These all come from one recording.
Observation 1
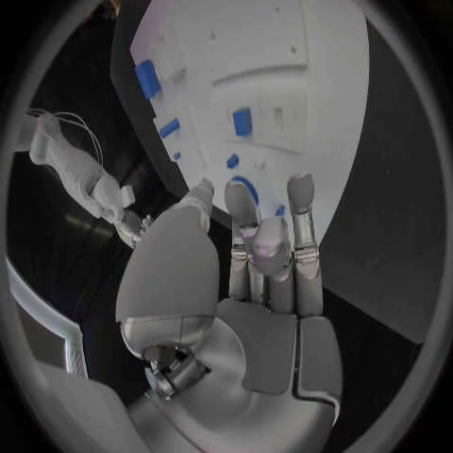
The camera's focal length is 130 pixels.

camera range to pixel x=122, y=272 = 98 cm
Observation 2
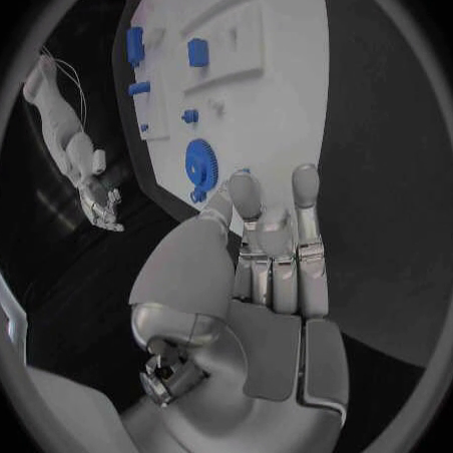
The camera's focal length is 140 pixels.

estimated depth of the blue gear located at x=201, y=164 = 16 cm
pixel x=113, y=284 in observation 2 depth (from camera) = 64 cm
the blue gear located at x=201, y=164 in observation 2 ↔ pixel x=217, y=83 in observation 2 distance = 8 cm
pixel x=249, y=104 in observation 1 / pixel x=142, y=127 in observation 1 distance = 47 cm
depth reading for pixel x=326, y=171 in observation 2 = 9 cm
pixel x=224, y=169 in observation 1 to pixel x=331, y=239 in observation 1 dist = 19 cm
